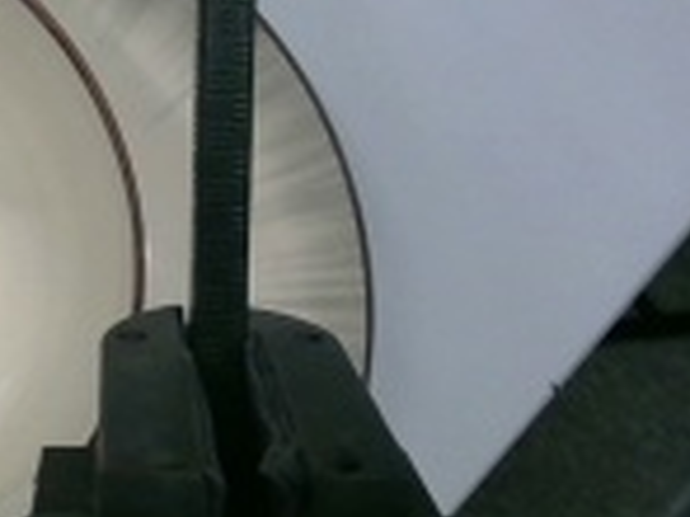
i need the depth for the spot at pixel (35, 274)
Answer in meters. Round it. The spot at pixel (35, 274) sits about 0.19 meters away.
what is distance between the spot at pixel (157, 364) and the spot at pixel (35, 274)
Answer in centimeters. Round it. Estimated: 11 centimeters.
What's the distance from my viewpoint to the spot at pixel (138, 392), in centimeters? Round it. The camera is 9 centimeters from the spot at pixel (138, 392).
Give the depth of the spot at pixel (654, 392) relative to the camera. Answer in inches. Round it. Approximately 46 inches.
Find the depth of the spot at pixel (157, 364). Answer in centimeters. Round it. It's about 9 centimeters away.
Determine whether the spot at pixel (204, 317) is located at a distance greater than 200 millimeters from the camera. No.
